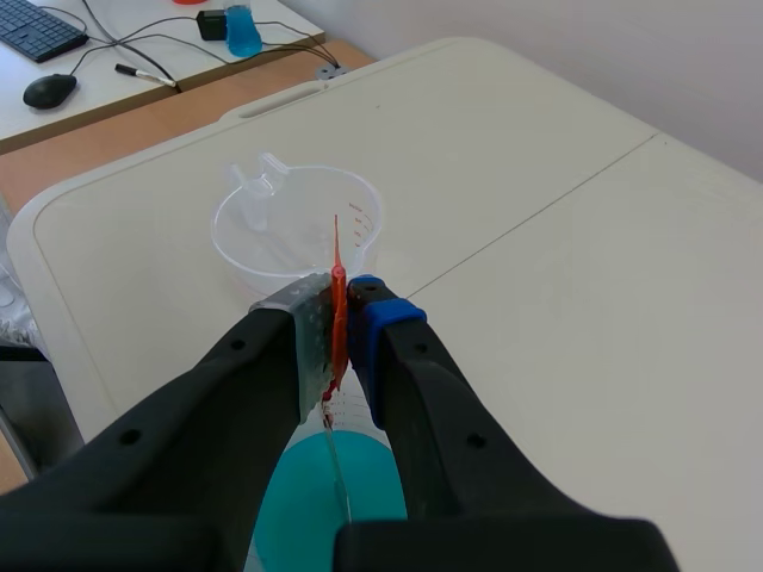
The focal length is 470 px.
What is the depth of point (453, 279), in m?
0.345
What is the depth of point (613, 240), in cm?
37.4
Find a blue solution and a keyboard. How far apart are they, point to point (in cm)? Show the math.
Blue solution: pixel (242, 38), depth ≈ 95.5 cm
Keyboard: pixel (41, 36), depth ≈ 95.9 cm
Difference in the image plane ≈ 42.3 cm
Depth difference = 95.9 − 95.5 = 0.4 cm
Straight-line distance = √(difference in the image plane² + depth difference²) = √(42.3² + 0.4²) = 42.3 cm
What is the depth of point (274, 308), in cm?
10.3
